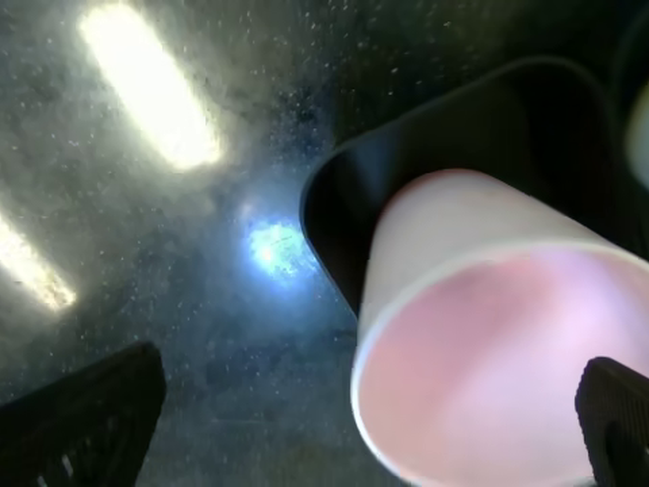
1. Ranking the spot at pixel x=517, y=447 and the spot at pixel x=111, y=200 by distance from the camera, which comes out farther?
the spot at pixel x=111, y=200
2. In this image, is the spot at pixel x=275, y=173 over 200 millimetres away from the camera? Write 1 for yes and 0 for no.
0
3. Which lies at the greater depth: the spot at pixel x=598, y=49 or the spot at pixel x=3, y=448?
the spot at pixel x=598, y=49
4. From where this photo was taken, how far away is the spot at pixel x=288, y=199? No need to be exact. Don't use digits.
one hundred seventy-two millimetres
